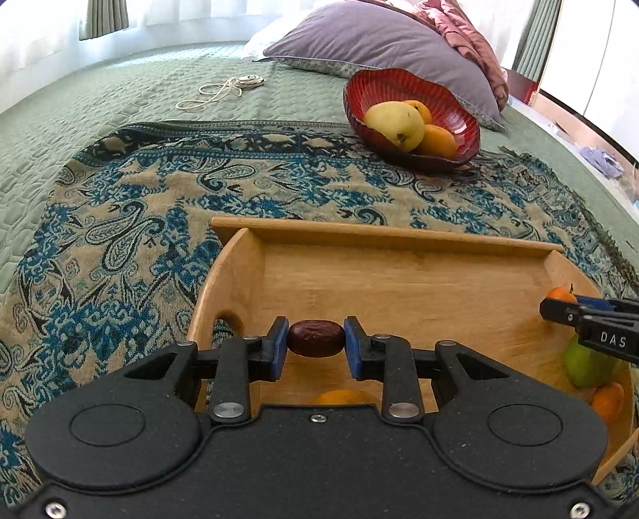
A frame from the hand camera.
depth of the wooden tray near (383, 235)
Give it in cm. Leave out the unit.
23.3
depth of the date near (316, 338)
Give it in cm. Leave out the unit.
13.2
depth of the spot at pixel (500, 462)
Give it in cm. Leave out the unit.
3.8
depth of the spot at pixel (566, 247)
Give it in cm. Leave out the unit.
29.9
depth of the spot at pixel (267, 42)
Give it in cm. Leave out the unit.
72.1
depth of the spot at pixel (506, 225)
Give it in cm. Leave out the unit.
31.5
